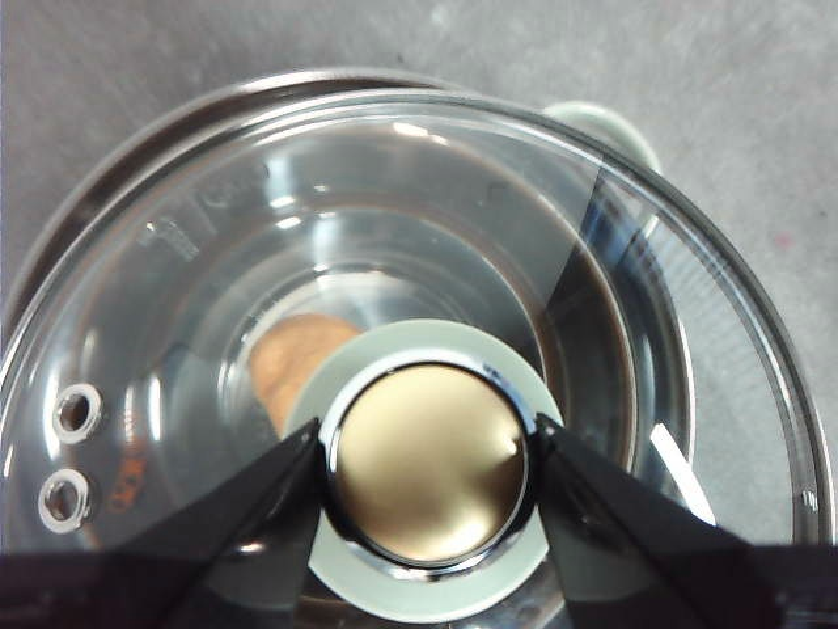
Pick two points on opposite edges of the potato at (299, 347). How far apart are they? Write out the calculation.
True span ≈ 4.6 cm
Endpoints: (259, 400), (325, 315)
Apparent span = √((325 − 259)² + (400 − 315)²) = 108 px
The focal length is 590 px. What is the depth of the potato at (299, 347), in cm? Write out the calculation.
Depth = focal length × true span ÷ apparent span = 590 × 4.6 ÷ 108 = 25.1 cm
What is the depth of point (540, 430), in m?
0.12
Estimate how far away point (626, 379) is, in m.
0.24
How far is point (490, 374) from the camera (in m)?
0.12
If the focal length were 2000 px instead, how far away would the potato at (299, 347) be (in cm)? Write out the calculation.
Depth = focal length × true span ÷ apparent span = 2000 × 4.6 ÷ 108 = 85.2 cm
